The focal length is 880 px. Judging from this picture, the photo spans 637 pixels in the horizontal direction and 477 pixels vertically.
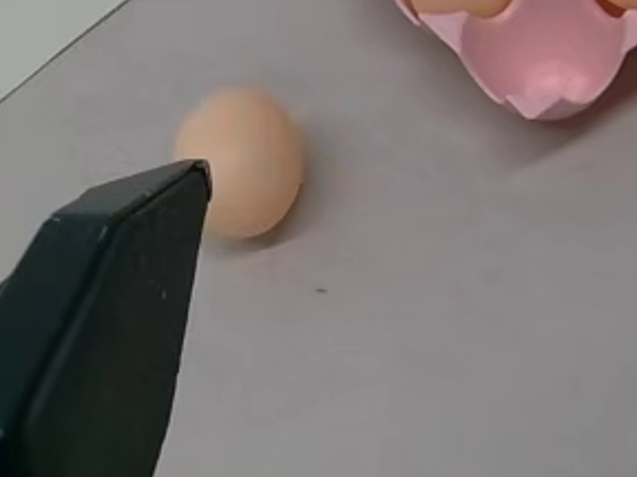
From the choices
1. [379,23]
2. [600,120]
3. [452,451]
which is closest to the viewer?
[452,451]

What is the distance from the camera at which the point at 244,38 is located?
32.1 centimetres

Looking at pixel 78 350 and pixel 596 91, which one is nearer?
pixel 78 350

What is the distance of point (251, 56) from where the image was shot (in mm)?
314

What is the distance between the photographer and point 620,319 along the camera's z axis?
0.726ft

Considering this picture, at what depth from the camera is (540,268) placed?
236 mm

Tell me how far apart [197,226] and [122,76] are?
0.241 metres

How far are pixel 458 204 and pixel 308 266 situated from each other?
0.048 metres

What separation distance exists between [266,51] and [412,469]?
0.163m

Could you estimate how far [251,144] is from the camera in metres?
0.251

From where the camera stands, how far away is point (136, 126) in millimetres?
308

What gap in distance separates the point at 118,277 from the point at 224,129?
17.9 centimetres

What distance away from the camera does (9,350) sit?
6.8cm

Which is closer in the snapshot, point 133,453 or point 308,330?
point 133,453

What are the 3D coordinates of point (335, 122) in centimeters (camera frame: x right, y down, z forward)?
(0.6, -3.8, 28.6)

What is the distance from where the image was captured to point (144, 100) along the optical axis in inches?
12.41

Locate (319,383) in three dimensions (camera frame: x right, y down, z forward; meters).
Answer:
(0.001, 0.038, 0.235)

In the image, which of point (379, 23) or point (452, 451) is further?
point (379, 23)

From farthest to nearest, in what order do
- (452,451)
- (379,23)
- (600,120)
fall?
(379,23)
(600,120)
(452,451)

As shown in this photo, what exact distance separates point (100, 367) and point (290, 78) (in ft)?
0.783

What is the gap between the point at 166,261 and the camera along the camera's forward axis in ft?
0.293

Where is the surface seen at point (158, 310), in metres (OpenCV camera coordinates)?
(-0.015, 0.007, 0.086)

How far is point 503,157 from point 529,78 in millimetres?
27
